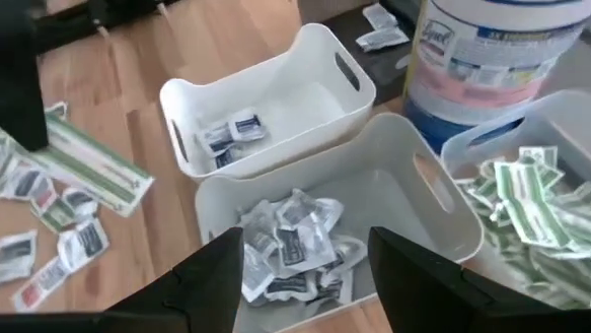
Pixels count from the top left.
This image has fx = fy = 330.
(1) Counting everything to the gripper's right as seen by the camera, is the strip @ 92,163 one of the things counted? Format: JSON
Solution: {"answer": "no"}
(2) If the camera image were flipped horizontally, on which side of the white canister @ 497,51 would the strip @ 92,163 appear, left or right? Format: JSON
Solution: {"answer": "right"}
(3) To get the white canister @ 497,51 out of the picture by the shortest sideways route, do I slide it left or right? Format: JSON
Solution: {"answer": "right"}
